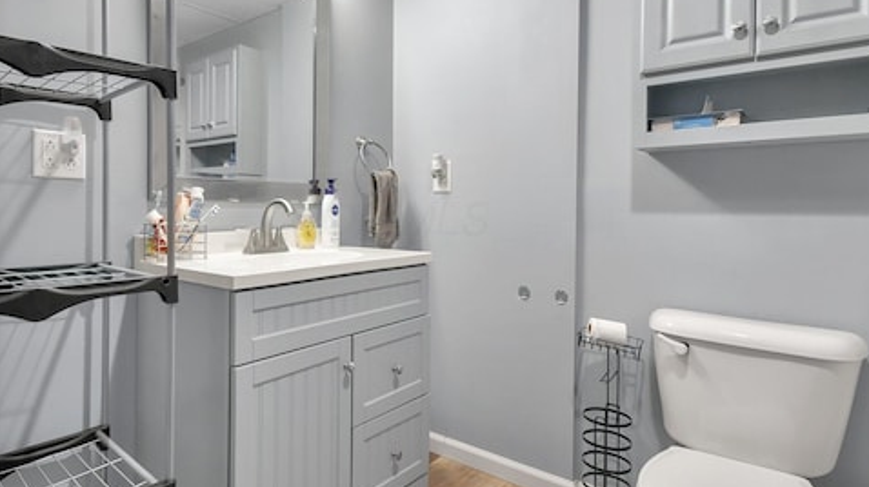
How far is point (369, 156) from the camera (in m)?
2.320
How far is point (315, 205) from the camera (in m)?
2.066
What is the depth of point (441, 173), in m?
2.268
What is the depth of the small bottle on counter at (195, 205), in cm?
157.4
